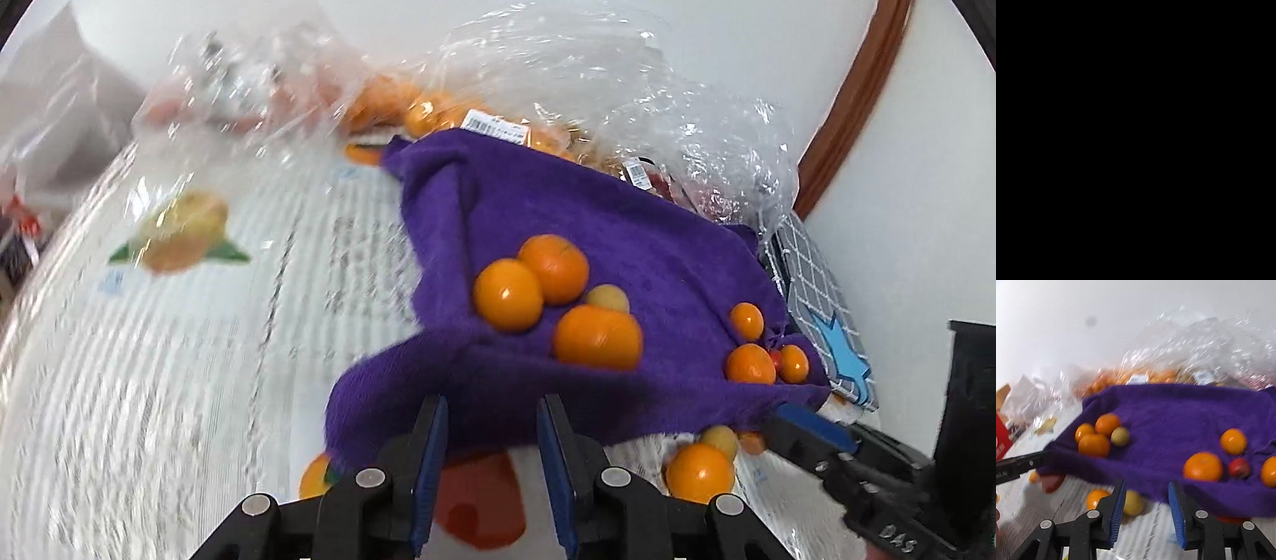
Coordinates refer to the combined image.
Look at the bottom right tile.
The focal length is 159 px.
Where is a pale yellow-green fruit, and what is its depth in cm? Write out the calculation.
Location: (1120, 436)
Endpoints: (1116, 446), (1125, 428)
Span in the image = sqrt((1125 - 1116)^2 + (446 - 428)^2) = 20 px
Actual span ≈ 2.9 cm
Depth = focal length * actual span / span in the image = 159 * 2.9 / 20 = 23.1 cm
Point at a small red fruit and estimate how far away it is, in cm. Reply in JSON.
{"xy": [1239, 468], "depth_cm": 14.2}
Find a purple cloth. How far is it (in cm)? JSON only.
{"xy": [1170, 423], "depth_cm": 25.2}
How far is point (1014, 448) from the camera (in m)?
0.314
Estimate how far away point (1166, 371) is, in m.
0.352
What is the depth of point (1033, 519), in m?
0.161
